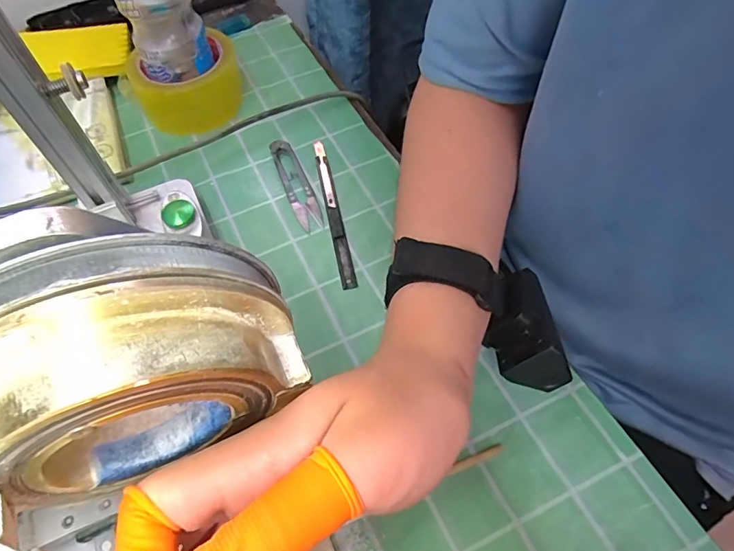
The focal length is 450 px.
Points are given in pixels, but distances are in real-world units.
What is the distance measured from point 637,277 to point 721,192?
0.075m

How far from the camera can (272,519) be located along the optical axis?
12.9 centimetres

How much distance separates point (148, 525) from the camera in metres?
0.139

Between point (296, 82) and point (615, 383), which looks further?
point (296, 82)

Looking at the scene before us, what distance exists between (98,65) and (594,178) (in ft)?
1.502

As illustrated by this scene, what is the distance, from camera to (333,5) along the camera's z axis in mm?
526

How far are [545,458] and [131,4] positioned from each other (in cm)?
43.6

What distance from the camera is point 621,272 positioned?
0.300 metres

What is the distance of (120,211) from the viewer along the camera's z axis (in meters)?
0.312

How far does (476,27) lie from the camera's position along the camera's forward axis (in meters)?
0.279

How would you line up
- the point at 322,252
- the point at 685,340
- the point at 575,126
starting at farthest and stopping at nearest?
1. the point at 322,252
2. the point at 685,340
3. the point at 575,126

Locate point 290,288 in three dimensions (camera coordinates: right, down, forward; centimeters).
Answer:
(-5.9, 1.0, 34.3)

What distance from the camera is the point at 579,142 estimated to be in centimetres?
26.3

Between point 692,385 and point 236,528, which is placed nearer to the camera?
point 236,528

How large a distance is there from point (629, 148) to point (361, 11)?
405 millimetres

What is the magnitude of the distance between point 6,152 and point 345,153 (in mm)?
311

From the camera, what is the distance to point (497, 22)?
270 millimetres

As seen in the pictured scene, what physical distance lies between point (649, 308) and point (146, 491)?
11.67 inches

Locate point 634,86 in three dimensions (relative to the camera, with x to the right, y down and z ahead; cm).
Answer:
(12.3, -8.8, 22.5)

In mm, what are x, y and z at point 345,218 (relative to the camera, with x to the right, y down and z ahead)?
(-20, -47, 376)

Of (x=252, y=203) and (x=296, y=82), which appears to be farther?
(x=296, y=82)

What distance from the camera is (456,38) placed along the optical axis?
0.950ft

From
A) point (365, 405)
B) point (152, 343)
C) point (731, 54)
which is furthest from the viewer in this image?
point (731, 54)
